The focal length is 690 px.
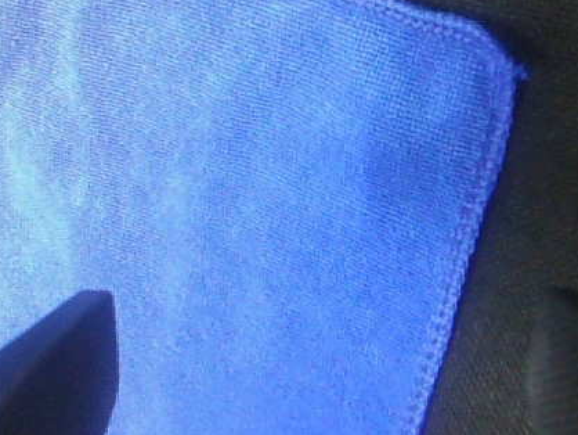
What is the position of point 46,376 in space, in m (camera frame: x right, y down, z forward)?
(-0.032, 0.020, 0.095)

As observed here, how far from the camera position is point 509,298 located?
148 millimetres

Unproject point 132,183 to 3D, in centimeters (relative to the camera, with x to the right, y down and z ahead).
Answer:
(-4.4, -1.0, 19.8)

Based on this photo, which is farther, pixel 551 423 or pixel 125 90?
pixel 125 90

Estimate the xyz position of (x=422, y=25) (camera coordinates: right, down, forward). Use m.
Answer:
(0.028, -0.040, 0.141)

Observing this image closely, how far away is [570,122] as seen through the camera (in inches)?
5.12

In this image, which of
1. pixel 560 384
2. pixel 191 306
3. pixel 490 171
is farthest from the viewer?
pixel 191 306

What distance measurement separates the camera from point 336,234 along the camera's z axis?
0.549 ft

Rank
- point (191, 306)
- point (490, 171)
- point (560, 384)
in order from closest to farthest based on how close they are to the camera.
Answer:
point (560, 384) < point (490, 171) < point (191, 306)

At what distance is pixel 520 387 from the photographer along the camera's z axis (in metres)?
0.152

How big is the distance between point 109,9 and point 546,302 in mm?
133

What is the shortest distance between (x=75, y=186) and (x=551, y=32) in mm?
143

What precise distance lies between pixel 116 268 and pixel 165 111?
0.054 meters

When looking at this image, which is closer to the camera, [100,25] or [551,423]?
[551,423]

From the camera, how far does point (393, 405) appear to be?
0.563 ft

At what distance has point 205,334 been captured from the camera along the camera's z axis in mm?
200

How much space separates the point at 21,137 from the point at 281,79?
0.317ft

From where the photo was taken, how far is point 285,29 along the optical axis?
0.158 metres

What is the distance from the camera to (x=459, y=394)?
6.31 inches

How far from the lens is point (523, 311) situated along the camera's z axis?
14.7 centimetres

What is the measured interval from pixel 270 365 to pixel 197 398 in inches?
1.22

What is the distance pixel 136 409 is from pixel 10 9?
0.408 feet

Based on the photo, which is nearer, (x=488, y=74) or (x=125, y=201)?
(x=488, y=74)
